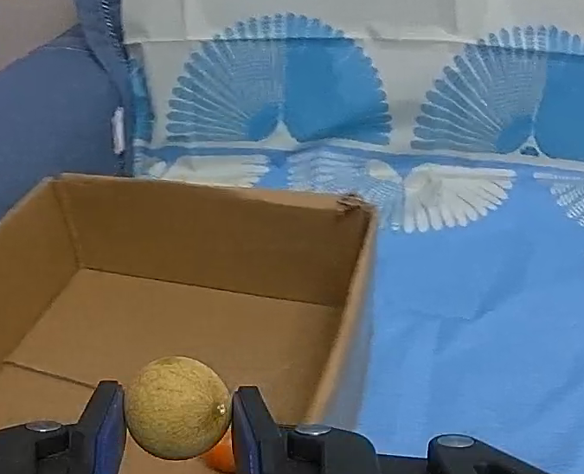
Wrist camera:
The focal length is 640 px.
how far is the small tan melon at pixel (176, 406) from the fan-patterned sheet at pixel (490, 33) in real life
658 mm
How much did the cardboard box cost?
Can't tell from the photo.
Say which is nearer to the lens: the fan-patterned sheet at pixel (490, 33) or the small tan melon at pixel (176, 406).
The small tan melon
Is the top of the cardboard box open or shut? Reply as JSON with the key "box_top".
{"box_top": "open"}
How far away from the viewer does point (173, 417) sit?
127 mm
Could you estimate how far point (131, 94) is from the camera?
783 mm
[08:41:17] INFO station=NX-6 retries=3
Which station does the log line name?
NX-6
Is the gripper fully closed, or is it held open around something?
Held open around something.
